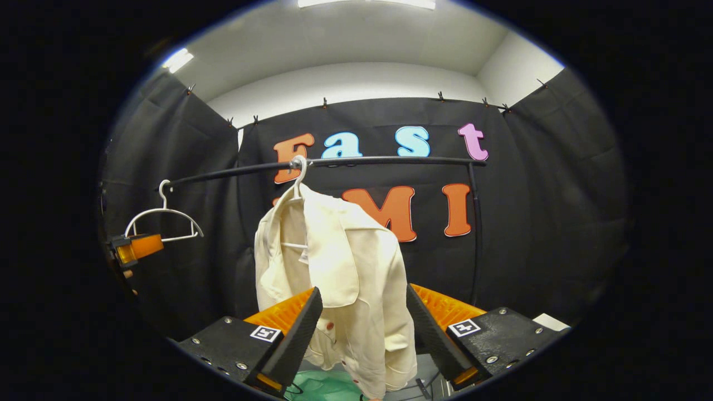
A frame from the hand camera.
Prompt: I'd like the distance from the camera to the surface at (448, 138). Answer in centimetres. Reply in plain English.
Response: About 102.9 centimetres.

Prompt: How much distance separates the camera from the surface at (399, 104) (centimetres)? Reply in plain English.
Response: 114.6 centimetres from the camera.

Prompt: distance from camera to the surface at (230, 220) (centimetres)? Reply in plain English.
Response: The surface at (230, 220) sits about 92.3 centimetres away.

